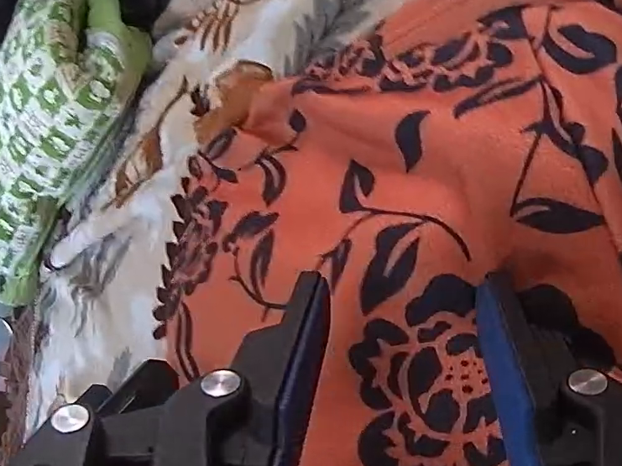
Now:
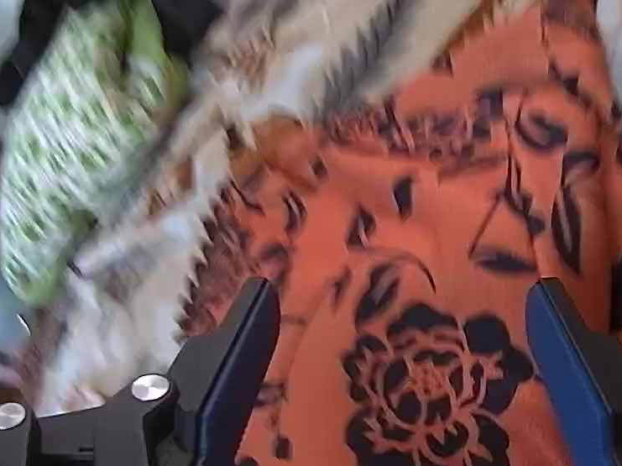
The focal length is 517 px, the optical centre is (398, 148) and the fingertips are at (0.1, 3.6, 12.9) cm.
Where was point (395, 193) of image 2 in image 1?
[398, 141]
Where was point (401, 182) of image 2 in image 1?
[405, 127]
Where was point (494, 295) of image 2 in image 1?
[551, 258]
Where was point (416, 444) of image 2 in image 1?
[451, 459]
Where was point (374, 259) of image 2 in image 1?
[380, 224]
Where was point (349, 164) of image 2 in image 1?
[335, 112]
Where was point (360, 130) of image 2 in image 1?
[342, 71]
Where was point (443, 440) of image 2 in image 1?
[487, 451]
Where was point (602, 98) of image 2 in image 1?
out of view
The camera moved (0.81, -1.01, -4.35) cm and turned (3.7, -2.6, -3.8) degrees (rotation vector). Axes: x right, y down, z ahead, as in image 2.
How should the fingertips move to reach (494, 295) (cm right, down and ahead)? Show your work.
In image 1: (551, 258)
Lens distortion: small
With the camera's turn undone = (551, 258) rotated by (-3.7, 2.6, 3.8) degrees = (571, 306)
Shift in x = 571 - 494 = 77 px
Pixels from centre = 571 - 398 = 173 px
Depth = (focal length × move right - pixels from centre × move ahead) / shift = (517 × 0.81 - 173 × (-4.35)) / 77 = (418.77 - (-752.55)) / 77 = 1171.32 / 77 = 15.2 cm
Right of the camera ≈ 3.0 cm
Down from the camera ≈ 4.5 cm
From the fingertips = (right, down, depth) - fingertips = (3.0, 4.5, 15.2) - (0.1, 3.6, 12.9) = (2.9, 0.9, 2.3) cm
Between the fingers? no
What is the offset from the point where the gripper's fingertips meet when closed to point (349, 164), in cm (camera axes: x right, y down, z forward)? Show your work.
In image 1: (335, 112)
Lens distortion: small
With the camera's turn undone = (335, 112) rotated by (-3.7, 2.6, 3.8) degrees = (360, 142)
Shift in y = 142 - 164 = -22 px
Pixels from centre = 142 - 148 = -6 px
Depth = (focal length × move down - pixels from centre × move ahead) / shift = (517 × (-1.01) - (-6) × (-4.35)) / (-22) = (-522.17 - 26.1) / (-22) = -548.27 / (-22) = 24.9 cm
Right of the camera = (x - centre x) × depth / focal length = (349 - 398) × 24.9 / 517 = -2.4 cm
Down from the camera = (y - centre y) × depth / focal length = (164 - 148) × 24.9 / 517 = 0.8 cm
From the fingertips = (right, down, depth) - fingertips = (-2.4, 0.8, 24.9) - (0.1, 3.6, 12.9) = (-2.5, -2.8, 12.0) cm
Between the fingers? no
